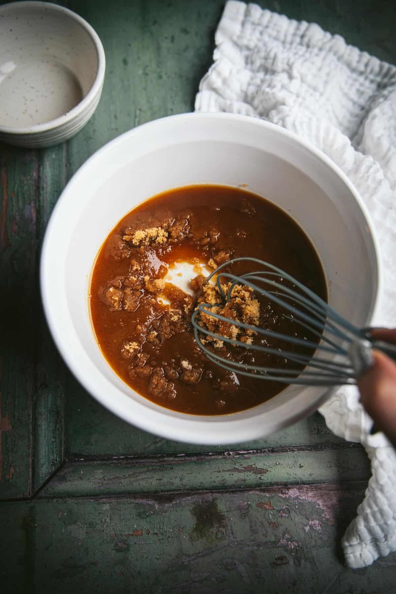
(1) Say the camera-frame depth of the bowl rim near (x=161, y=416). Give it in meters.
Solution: 0.435
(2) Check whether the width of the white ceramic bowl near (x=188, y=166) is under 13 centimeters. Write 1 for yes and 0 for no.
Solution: 0
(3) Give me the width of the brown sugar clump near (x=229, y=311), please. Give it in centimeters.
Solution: 5.6
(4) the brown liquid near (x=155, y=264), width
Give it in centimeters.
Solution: 18.5
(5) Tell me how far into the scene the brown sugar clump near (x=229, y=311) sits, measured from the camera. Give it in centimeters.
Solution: 49.7
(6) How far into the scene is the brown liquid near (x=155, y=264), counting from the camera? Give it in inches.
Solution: 20.6
